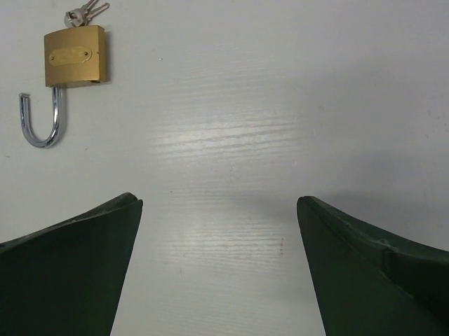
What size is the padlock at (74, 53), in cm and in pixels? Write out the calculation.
Actual size ≈ 5.3 cm
Endpoints: (73, 27), (76, 85)
Size in pixels = sqrt((76 - 73)^2 + (85 - 27)^2) = 58 px
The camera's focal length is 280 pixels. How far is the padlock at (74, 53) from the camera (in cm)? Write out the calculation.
Depth = focal length * actual size / size in pixels = 280 * 5.3 / 58 = 25.6 cm
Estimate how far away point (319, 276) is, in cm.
11.8
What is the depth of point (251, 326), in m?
0.231
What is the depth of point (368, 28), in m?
0.200
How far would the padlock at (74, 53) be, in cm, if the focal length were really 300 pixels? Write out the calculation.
Depth = focal length * actual size / size in pixels = 300 * 5.3 / 58 = 27.4 cm
